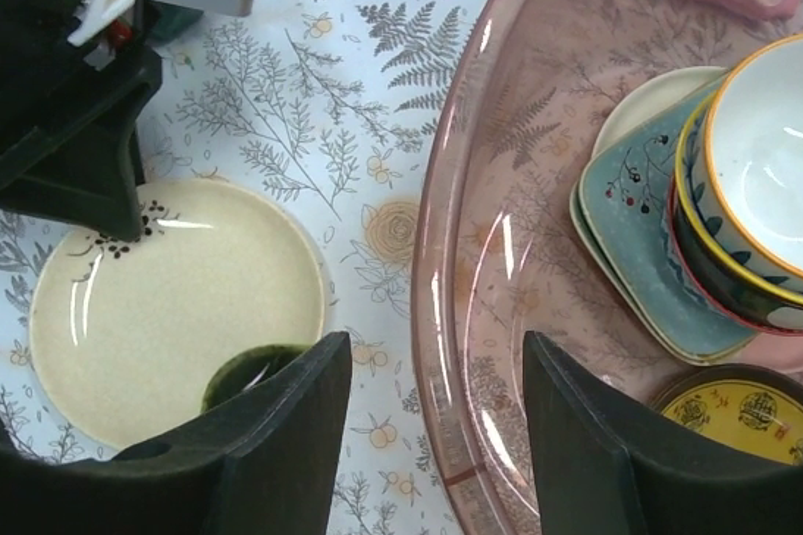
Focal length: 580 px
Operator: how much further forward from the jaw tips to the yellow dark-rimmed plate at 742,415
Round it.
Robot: 3 inches
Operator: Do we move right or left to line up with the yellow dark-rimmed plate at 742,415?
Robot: right
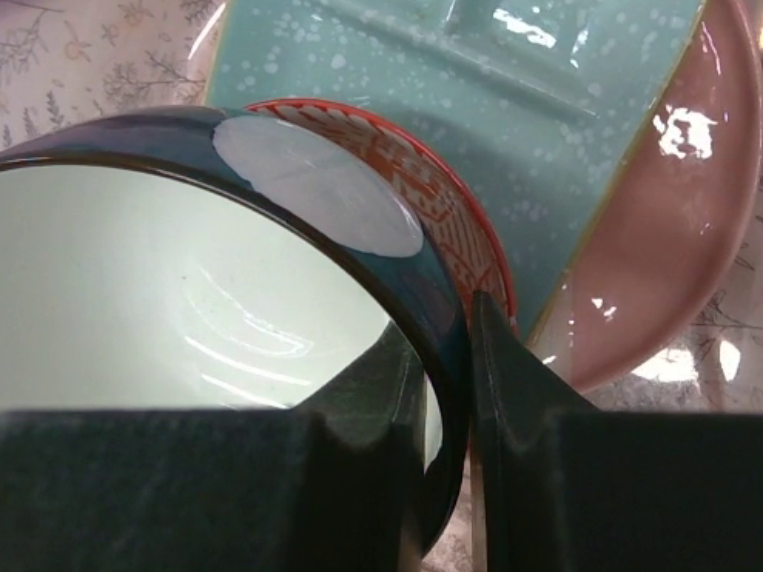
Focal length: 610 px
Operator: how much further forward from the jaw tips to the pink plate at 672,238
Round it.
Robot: 2 inches
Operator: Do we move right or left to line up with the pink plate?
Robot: right
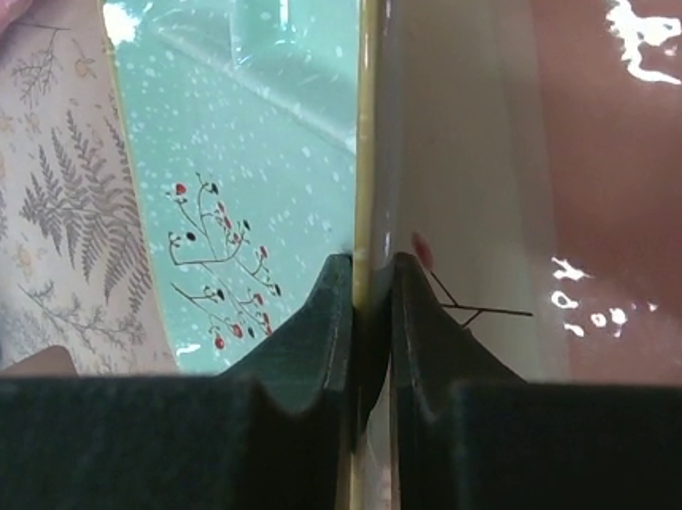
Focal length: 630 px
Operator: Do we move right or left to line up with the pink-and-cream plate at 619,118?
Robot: right
